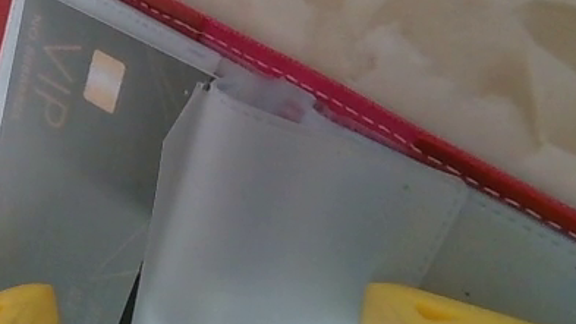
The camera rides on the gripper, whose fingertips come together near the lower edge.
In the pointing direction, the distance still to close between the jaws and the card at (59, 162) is 4 centimetres.
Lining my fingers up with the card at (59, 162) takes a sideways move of 3 centimetres to the left.
